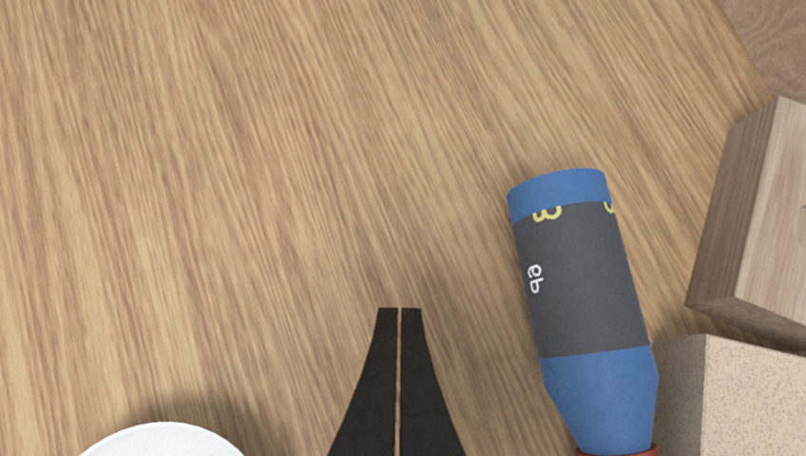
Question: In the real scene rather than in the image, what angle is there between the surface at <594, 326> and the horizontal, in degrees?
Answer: 16 degrees

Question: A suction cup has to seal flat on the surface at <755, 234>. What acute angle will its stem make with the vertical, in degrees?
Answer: 1 degree

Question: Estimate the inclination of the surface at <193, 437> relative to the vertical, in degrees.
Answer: 35 degrees

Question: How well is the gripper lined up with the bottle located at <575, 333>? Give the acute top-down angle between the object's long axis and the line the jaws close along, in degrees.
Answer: 82 degrees

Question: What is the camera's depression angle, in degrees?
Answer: 74 degrees

